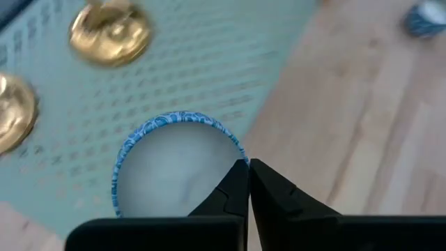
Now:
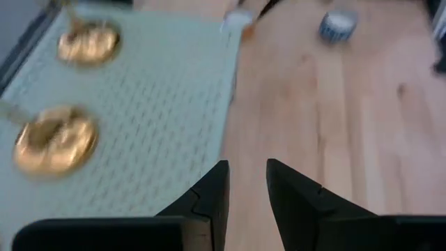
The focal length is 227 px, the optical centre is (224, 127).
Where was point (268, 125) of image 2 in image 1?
[311, 97]
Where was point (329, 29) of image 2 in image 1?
[418, 18]
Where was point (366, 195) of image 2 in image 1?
[383, 199]
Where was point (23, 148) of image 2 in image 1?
[82, 27]
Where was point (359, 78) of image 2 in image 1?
[427, 83]
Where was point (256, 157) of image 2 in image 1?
[287, 124]
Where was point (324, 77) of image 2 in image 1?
[388, 69]
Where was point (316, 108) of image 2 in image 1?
[366, 98]
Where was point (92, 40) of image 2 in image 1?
out of view
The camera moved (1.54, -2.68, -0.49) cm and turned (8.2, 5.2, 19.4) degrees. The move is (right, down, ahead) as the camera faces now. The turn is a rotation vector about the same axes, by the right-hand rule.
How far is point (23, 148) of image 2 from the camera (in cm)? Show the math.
Same point in image 1: (82, 27)
Lens distortion: small
Without the rotation = (82, 27) rotated by (-8.2, -5.2, -19.4) degrees = (37, 114)
Shift in y = 114 − 148 = -34 px
Pixels from centre = 114 − 127 = -13 px
Depth = (focal length × move down − pixels from centre × move ahead) ÷ shift = (227 × (-2.68) − (-13) × (-0.49)) ÷ (-34) = (-608.36 − 6.37) ÷ (-34) = -614.73 ÷ (-34) = 18.1 cm
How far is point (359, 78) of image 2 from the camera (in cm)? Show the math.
Same point in image 1: (427, 83)
Lens distortion: small
Without the rotation = (427, 83) rotated by (-8.2, -5.2, -19.4) degrees = (369, 62)
Shift in y = 62 − 78 = -16 px
Pixels from centre = 62 − 127 = -65 px
Depth = (focal length × move down − pixels from centre × move ahead) ÷ shift = (227 × (-2.68) − (-65) × (-0.49)) ÷ (-16) = (-608.36 − 31.85) ÷ (-16) = -640.21 ÷ (-16) = 40.0 cm
